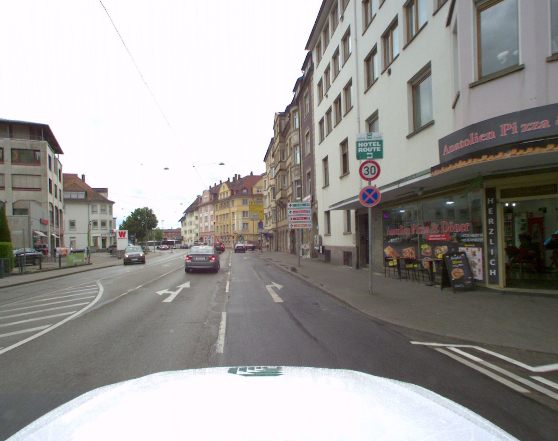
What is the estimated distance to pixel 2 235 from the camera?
24.8 metres

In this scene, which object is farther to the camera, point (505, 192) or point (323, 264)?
point (323, 264)

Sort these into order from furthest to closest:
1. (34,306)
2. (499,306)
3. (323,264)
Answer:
(323,264) > (34,306) > (499,306)

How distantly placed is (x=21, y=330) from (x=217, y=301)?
4.32m

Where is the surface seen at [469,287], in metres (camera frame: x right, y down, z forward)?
(5.05, 1.81, 9.33)

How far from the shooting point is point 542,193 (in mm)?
8220

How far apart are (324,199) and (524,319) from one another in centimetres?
1737

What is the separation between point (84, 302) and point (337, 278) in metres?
8.85

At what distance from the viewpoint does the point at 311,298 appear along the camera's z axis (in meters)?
9.56

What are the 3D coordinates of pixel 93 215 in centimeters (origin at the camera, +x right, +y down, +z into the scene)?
(-4013, -104, 6850)

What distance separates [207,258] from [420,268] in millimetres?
9655

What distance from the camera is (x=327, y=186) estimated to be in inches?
899

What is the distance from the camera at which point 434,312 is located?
7.20m

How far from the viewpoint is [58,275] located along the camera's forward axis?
1788 cm

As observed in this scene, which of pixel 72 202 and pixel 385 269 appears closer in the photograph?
pixel 385 269

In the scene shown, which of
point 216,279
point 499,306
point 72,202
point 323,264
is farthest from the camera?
point 72,202

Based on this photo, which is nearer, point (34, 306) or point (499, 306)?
point (499, 306)

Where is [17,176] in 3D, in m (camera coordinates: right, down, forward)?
(-31.08, -5.17, 37.15)

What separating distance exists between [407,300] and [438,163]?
11.1 ft

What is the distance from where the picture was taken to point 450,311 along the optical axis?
23.8 feet

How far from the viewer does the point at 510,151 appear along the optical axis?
6.95 meters

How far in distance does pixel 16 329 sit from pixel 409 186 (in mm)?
10423

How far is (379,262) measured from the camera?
15.0 meters
